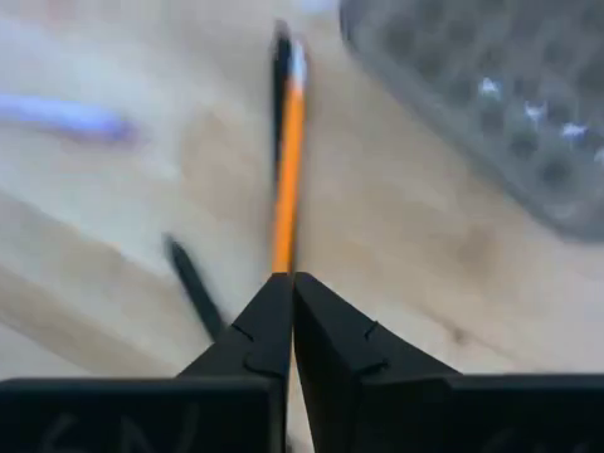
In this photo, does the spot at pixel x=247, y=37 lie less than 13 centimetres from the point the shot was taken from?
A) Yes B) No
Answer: B)
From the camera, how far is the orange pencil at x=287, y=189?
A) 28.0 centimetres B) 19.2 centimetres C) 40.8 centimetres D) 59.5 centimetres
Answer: B)
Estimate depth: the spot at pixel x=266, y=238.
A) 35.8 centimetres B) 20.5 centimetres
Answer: B)
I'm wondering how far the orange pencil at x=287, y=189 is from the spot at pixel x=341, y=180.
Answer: 2.6 centimetres
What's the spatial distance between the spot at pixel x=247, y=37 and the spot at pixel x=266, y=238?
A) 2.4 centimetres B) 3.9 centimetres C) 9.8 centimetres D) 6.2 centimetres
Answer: C)
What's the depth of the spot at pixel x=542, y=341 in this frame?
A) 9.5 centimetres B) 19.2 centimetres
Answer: B)
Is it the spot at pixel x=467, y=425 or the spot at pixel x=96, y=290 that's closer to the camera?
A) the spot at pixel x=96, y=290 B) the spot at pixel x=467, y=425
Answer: B)
